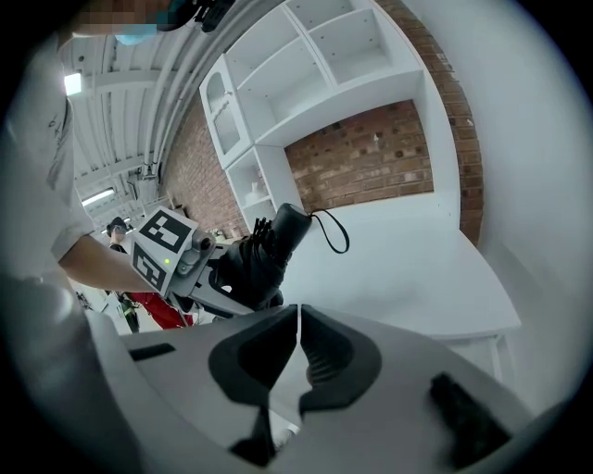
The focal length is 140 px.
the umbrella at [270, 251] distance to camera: 15.4 centimeters
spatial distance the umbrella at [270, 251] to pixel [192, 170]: 221.6 centimeters
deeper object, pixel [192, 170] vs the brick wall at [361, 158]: pixel [192, 170]
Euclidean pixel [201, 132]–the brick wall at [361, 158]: 171.3 centimeters
